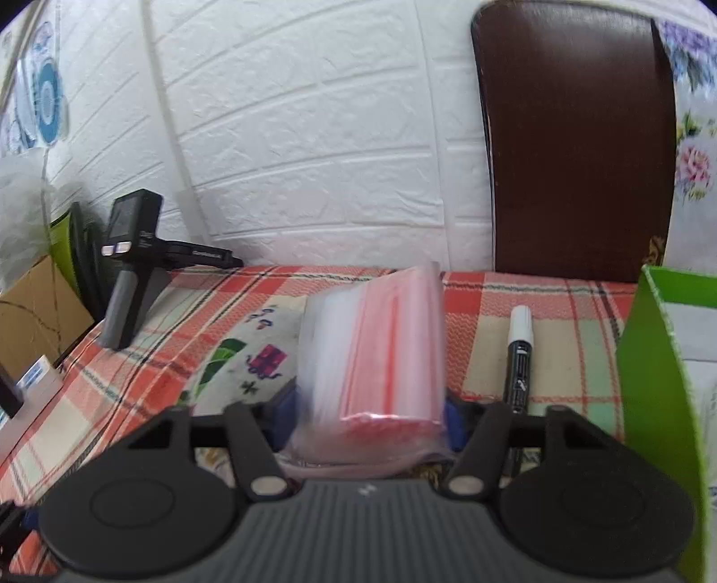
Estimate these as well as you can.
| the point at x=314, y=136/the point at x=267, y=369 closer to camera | the point at x=267, y=369 |
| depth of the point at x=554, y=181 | 228 mm |
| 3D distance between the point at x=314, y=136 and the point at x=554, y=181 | 225 mm |
